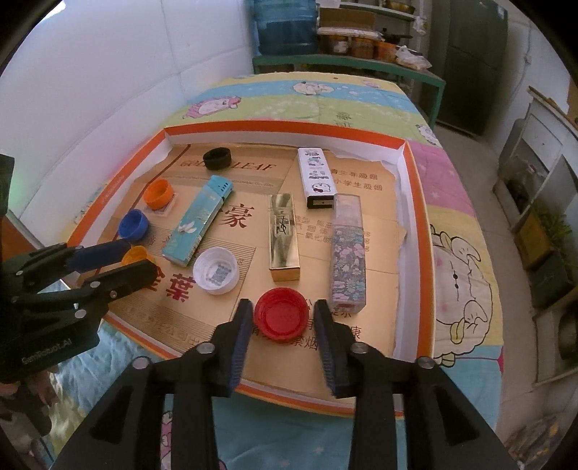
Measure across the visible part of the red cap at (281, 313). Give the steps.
True span ≈ 3.1 cm
Endpoints: (277, 342), (285, 287)
Span in the image = √((285 - 277)² + (342 - 287)²) = 56 px
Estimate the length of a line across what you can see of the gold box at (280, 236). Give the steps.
True span ≈ 1.7 cm
Endpoints: (269, 237), (296, 236)
Span in the image = √((296 - 269)² + (237 - 236)²) = 27 px
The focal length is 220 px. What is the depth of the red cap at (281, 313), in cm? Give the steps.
Distance = focal length × true span / span in the image = 220 × 3.1 / 56 = 12.2 cm
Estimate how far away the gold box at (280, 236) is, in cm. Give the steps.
Distance = focal length × true span / span in the image = 220 × 1.7 / 27 = 13.9 cm
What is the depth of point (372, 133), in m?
0.19
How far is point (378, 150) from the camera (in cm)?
19.9
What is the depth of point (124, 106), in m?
0.26
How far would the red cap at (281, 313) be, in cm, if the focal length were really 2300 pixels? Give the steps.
Distance = focal length × true span / span in the image = 2300 × 3.1 / 56 = 127.3 cm
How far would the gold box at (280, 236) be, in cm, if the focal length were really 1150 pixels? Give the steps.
Distance = focal length × true span / span in the image = 1150 × 1.7 / 27 = 72.4 cm
